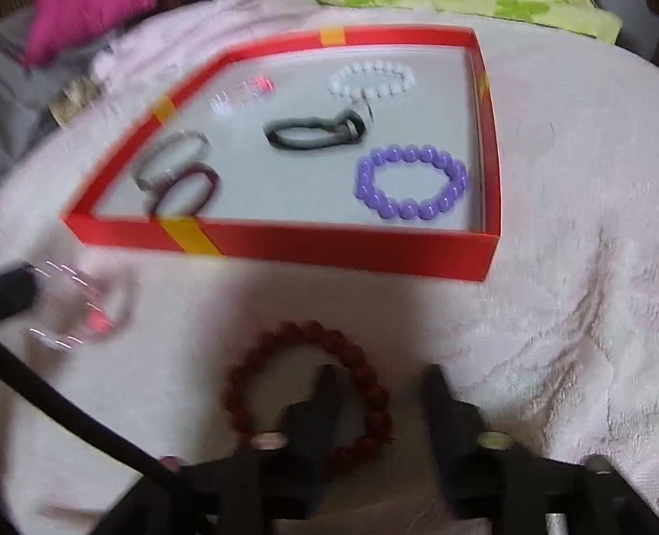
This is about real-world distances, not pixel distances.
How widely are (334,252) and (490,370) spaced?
0.255 ft

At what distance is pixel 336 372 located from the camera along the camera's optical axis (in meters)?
0.11

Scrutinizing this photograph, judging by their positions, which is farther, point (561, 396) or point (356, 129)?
point (356, 129)

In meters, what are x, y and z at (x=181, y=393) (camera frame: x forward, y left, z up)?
(0.135, 0.065, -0.052)

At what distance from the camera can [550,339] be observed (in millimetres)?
117

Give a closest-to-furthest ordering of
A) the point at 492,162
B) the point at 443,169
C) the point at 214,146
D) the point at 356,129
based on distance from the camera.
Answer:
the point at 492,162, the point at 443,169, the point at 356,129, the point at 214,146

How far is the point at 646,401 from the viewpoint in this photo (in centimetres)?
9.0

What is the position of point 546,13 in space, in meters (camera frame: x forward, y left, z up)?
(0.372, -0.326, 0.420)

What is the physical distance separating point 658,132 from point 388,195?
272mm

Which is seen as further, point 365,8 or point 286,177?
point 365,8

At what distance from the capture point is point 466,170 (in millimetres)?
168

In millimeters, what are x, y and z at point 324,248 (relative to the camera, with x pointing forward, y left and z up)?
(145, 2, 8)

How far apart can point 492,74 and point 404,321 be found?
25.4cm

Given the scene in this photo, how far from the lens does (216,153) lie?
0.745 ft

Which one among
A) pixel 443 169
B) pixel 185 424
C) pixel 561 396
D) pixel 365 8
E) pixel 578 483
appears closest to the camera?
pixel 578 483

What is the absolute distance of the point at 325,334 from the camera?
0.442 ft

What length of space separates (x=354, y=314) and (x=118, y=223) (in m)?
0.14

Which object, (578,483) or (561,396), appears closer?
(578,483)

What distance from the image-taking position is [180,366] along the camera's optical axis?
0.14m

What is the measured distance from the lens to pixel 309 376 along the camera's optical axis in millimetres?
128

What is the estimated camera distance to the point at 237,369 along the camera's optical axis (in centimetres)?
13.4

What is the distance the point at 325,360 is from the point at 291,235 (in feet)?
0.17

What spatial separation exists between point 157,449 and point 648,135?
39.6 centimetres
